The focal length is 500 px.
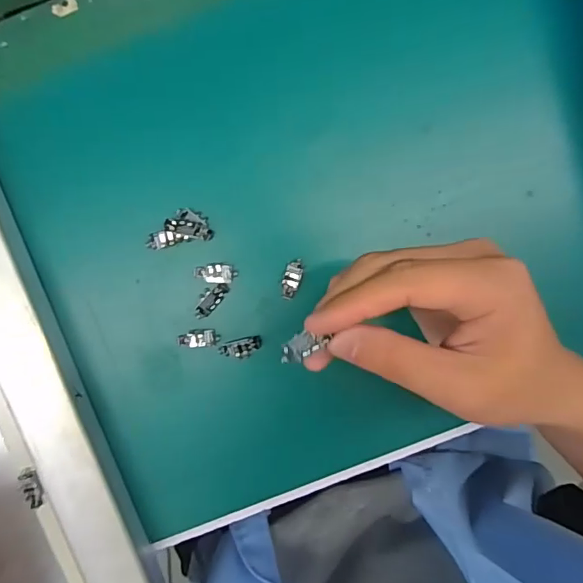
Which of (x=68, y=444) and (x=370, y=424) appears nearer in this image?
(x=68, y=444)

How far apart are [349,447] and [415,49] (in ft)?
0.944

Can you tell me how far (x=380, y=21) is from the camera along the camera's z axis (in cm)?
33.7

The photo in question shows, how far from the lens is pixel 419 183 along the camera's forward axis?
14.86 inches

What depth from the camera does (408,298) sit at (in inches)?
8.28

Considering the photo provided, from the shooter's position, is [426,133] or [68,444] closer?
[68,444]

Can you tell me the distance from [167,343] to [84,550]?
13.5cm

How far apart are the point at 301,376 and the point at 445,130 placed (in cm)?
20.6

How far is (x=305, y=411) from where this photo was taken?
377 mm

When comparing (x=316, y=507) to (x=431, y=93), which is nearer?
(x=431, y=93)

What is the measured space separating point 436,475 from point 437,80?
0.287 m

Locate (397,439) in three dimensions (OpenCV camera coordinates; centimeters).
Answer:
(8.1, 11.4, 38.9)

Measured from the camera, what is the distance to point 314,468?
0.376 meters

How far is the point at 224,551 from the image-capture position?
369 millimetres

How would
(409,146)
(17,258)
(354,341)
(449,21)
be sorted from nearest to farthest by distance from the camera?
(354,341) < (17,258) < (449,21) < (409,146)

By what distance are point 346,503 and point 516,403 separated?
0.216 meters

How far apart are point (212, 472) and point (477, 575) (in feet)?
0.558

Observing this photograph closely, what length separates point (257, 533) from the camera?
386 millimetres

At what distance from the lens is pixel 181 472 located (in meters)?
0.329

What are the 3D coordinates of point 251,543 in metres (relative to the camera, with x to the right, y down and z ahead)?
(-0.031, 0.191, 0.374)

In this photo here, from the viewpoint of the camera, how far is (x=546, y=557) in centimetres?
29.2

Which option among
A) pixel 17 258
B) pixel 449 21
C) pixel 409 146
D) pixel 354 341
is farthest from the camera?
pixel 409 146

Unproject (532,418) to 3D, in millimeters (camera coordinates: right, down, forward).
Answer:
(110, 58, 235)
